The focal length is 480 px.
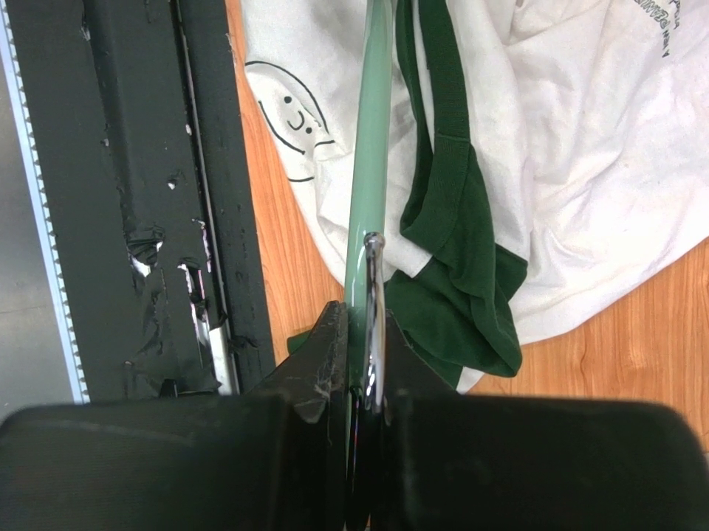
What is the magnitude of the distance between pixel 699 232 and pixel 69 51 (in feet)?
1.594

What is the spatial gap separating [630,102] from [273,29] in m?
0.250

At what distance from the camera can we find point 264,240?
374mm

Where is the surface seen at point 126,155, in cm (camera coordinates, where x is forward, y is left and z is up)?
(36.2, 17.2, 8.4)

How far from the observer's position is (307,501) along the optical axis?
5.5 centimetres

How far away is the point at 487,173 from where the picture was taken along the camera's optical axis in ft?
1.040

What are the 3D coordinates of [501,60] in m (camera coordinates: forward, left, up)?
(0.302, -0.094, 0.132)

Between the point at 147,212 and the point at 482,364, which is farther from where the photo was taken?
the point at 147,212

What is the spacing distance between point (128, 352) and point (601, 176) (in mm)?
393

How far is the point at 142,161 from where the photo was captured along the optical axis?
0.363 m

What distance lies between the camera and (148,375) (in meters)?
0.387

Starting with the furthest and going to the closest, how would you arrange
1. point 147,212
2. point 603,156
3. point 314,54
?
point 147,212 > point 603,156 > point 314,54

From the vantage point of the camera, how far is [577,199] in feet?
1.162

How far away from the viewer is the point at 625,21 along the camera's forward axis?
0.311 meters

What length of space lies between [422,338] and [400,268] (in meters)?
0.051

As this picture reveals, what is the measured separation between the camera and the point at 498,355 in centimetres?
31.1

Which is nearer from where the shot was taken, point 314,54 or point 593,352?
point 314,54
